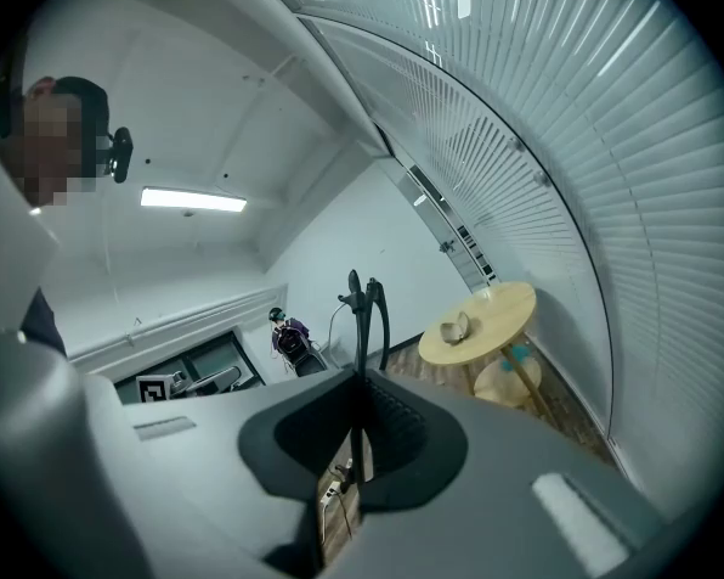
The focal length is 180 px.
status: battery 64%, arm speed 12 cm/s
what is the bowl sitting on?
the round wooden table
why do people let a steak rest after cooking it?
resting lets the juices settle so the meat stays moist when you cut it.
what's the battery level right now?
the battery is at 64%.
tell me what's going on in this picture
it's a fisheye view over a gripper in a white room, with a round wooden table and blinds on the right, someone in a cap at the left edge and another person sitting in the background.
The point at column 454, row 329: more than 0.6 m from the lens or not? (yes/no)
yes
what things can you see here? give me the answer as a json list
["round wooden table", "bowl", "stool", "window blinds", "ceiling light", "person in a cap", "seated person", "black and white square marker", "black gripper", "wood floor"]
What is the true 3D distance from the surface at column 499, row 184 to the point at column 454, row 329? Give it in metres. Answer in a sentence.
The vector from the surface at column 499, row 184 to the point at column 454, row 329 has a length of 0.6 m.
